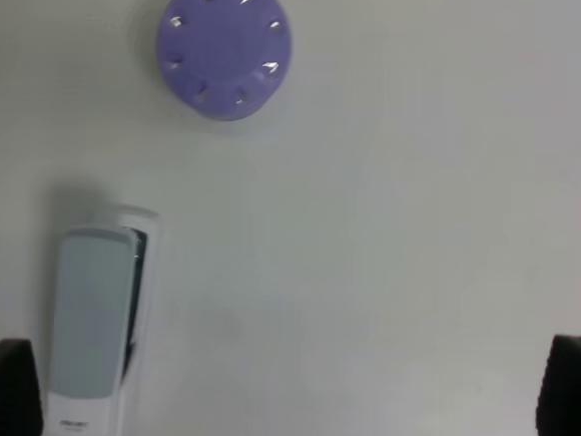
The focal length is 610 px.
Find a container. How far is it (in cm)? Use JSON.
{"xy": [221, 51], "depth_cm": 34.0}
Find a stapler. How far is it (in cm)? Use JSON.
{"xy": [93, 334], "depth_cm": 32.2}
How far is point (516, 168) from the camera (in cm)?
41.0
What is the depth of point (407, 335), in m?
0.40
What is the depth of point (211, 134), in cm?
39.5
